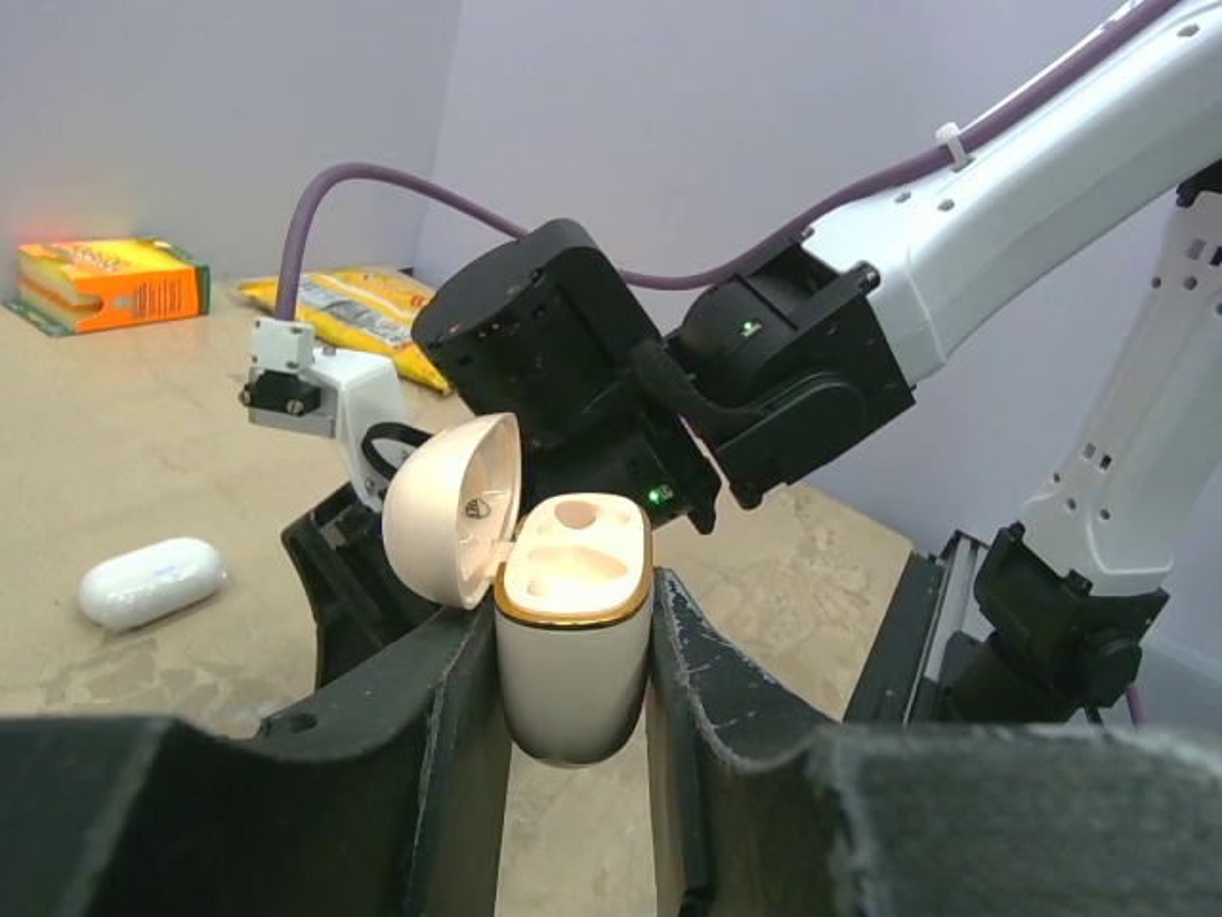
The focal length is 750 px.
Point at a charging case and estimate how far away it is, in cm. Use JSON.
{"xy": [569, 583], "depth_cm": 11.1}
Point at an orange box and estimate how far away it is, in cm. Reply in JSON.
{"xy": [104, 285], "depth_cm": 58.0}
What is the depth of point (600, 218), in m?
0.83
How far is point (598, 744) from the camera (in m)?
0.10
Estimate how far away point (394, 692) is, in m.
0.08
